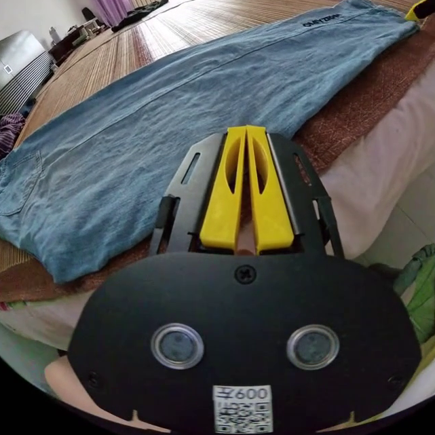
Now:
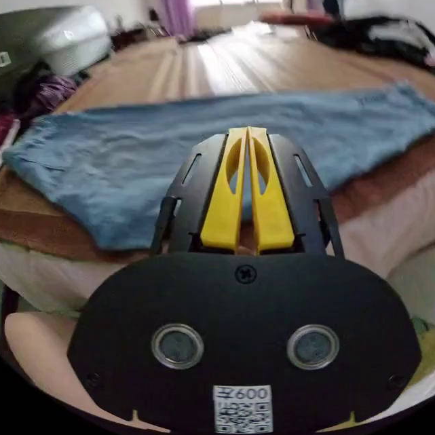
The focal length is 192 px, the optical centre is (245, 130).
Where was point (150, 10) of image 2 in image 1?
[83, 9]
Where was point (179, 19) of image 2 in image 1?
[114, 7]
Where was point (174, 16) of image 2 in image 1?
[108, 6]
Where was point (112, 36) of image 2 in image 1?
[51, 52]
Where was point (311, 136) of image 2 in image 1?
[249, 80]
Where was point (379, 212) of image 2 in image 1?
[358, 155]
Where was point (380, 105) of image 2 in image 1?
[331, 24]
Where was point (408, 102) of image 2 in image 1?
[364, 14]
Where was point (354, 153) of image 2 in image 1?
[307, 85]
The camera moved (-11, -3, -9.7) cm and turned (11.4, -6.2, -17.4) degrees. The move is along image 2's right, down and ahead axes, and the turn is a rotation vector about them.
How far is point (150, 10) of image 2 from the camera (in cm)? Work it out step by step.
Same point in image 1: (83, 9)
Lens distortion: too large to triangulate
Estimated depth ≈ 498.0 cm
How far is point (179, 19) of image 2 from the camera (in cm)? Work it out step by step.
Same point in image 1: (114, 7)
Lens distortion: too large to triangulate
Estimated depth ≈ 531.9 cm
